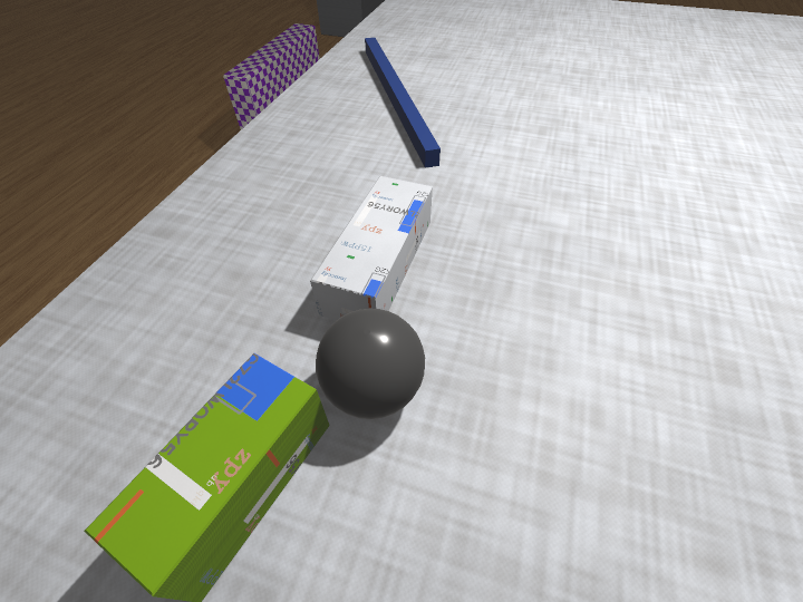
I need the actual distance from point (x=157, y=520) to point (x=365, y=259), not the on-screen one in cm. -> 16.1
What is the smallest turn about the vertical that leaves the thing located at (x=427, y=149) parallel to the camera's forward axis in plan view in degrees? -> 14
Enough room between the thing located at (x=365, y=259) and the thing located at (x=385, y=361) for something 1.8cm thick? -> No
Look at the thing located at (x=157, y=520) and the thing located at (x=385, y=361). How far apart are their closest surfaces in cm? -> 0.4
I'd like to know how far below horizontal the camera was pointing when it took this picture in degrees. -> 51
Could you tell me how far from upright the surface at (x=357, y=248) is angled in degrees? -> 90
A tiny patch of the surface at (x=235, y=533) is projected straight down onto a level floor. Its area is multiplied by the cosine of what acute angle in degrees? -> 90
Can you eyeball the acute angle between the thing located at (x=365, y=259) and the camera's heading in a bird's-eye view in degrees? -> 20
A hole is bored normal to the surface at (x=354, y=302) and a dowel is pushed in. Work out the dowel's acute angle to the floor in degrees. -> 0
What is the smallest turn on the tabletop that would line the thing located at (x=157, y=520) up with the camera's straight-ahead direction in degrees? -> 31
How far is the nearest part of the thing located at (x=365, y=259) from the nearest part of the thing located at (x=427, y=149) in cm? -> 7.3
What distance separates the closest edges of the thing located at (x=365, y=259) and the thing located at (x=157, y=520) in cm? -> 5.8
